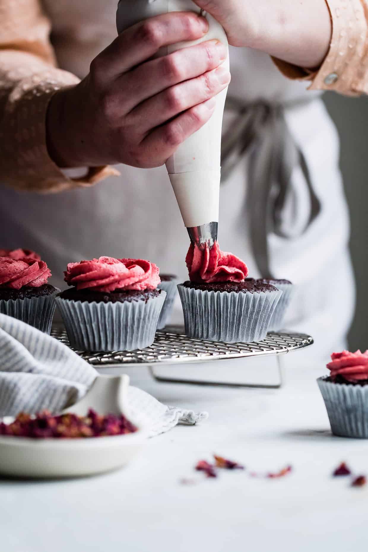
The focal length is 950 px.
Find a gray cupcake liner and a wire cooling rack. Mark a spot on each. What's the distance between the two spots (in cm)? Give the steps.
Gray cupcake liner: at (110, 323), depth ≈ 63.2 cm
Wire cooling rack: at (190, 348), depth ≈ 60.3 cm
Gap in the image plane ≈ 5.5 cm
Depth gap = 63.2 − 60.3 = 2.9 cm
Total distance = √(gap in the image plane² + depth gap²) = √(5.5² + 2.9²) = 6.2 cm
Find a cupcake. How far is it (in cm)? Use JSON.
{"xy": [111, 304], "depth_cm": 62.7}
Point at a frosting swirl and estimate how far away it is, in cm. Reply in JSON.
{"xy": [112, 274], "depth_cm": 62.8}
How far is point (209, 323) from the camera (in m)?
0.68
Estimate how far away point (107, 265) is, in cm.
63.1
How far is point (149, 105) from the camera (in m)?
0.58
